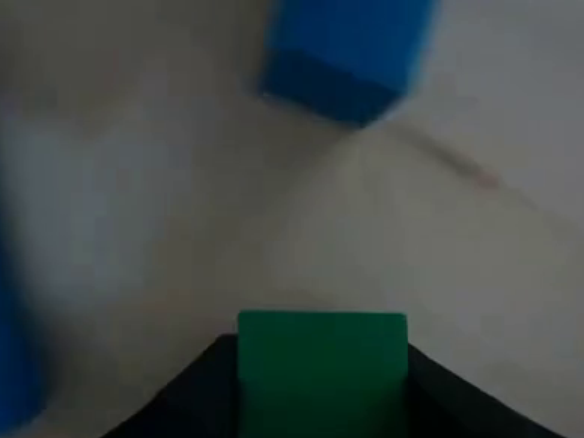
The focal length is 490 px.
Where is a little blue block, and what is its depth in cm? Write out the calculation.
Pixel: (345, 42)
Edge pixels: (271, 39), (417, 67)
Size in the image = √((417 − 271)² + (67 − 39)²) = 149 px
Real size ≈ 2.9 cm
Distance = focal length × real size / size in the image = 490 × 2.9 / 149 = 9.5 cm
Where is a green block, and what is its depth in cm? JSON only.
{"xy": [321, 358], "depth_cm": 8.7}
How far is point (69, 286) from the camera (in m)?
0.11
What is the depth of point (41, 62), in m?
0.11
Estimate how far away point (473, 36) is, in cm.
12.2
